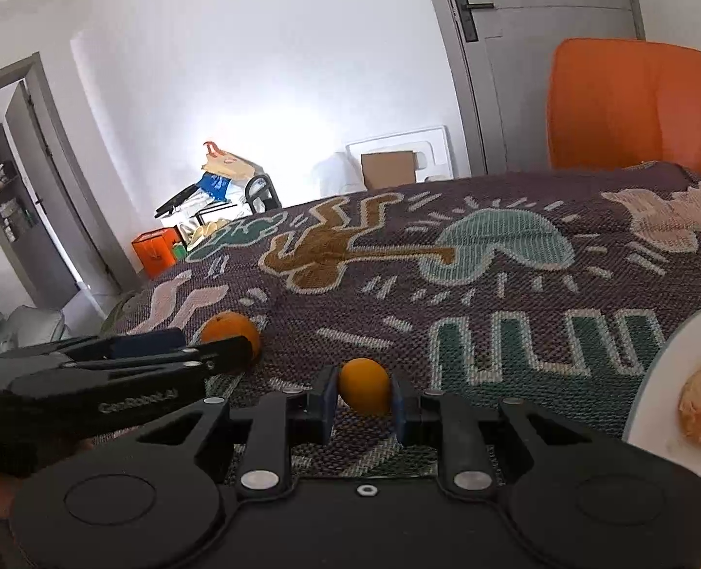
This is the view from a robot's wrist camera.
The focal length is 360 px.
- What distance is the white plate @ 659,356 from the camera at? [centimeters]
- The white plate @ 659,356 sits about 10.0 centimeters away.
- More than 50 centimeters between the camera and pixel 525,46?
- yes
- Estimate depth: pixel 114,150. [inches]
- I'd estimate 79.0 inches.
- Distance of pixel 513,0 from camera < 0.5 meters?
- no
